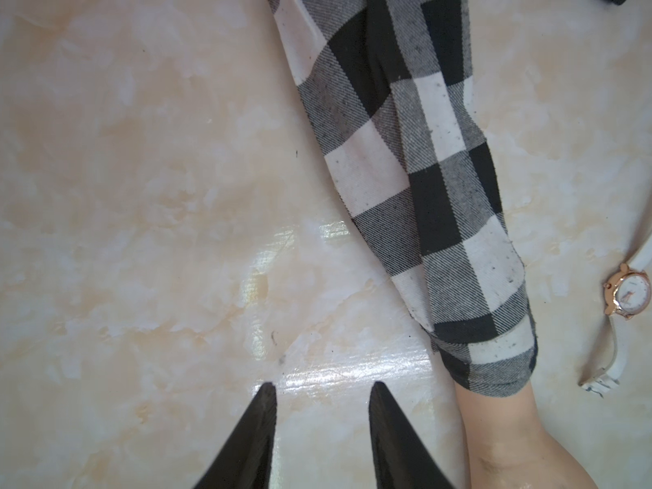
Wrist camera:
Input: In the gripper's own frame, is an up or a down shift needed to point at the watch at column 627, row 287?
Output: Down.
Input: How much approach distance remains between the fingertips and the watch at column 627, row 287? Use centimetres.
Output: ~10.1 centimetres.
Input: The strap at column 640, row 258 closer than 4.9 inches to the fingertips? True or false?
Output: False.
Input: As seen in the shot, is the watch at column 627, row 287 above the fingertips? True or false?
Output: True.
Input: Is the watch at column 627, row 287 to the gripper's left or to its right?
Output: Right.
